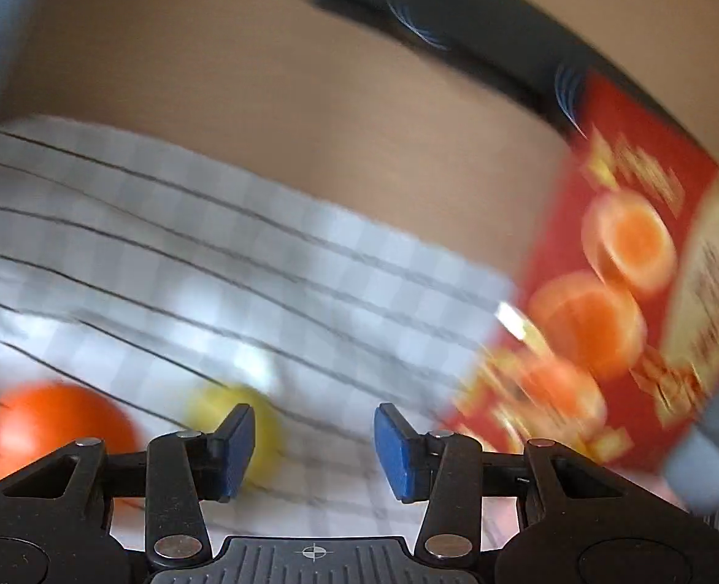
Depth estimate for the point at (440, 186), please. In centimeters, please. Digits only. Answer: 35.9
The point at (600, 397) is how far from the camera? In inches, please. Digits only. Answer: 12.6
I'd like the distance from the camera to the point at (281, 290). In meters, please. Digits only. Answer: 0.341
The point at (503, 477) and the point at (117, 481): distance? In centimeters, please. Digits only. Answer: 8.4
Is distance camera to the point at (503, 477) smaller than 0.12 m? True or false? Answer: true
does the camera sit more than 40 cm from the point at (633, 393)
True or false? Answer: false
